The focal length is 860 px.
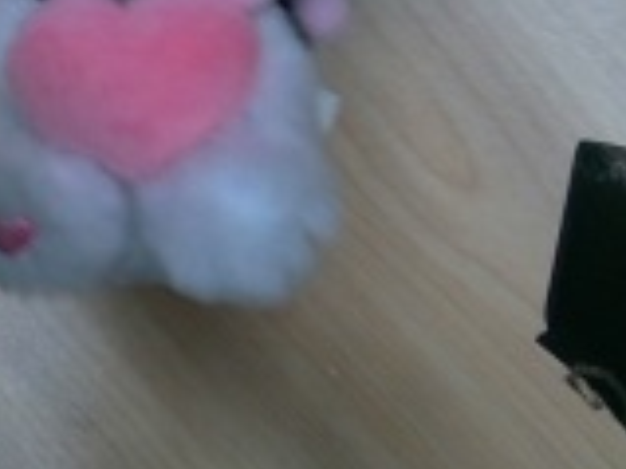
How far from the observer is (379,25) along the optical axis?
0.152 metres

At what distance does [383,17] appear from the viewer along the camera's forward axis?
0.152m

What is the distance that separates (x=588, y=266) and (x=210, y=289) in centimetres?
4.2

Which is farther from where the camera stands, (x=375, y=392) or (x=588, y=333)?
(x=375, y=392)

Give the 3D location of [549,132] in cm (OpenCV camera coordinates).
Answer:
(4.0, -1.8, 15.8)

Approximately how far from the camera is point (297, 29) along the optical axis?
4.81 inches

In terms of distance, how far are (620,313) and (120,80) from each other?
0.194 ft

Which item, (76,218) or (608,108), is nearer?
(76,218)

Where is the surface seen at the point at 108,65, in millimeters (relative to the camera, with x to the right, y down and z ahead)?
(-24, -20, 98)

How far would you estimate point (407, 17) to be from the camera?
0.499 ft

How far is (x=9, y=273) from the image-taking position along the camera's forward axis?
4.14 inches

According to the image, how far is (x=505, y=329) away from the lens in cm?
16.2

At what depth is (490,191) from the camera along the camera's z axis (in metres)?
0.159

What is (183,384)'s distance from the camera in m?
0.156

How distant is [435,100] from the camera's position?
15.5 cm

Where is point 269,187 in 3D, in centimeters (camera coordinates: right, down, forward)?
(-0.5, -0.6, 10.2)

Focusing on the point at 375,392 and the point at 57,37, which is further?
the point at 375,392

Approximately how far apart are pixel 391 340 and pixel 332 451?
0.023 metres

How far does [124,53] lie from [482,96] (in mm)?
77

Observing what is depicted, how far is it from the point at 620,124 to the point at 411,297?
0.154 ft
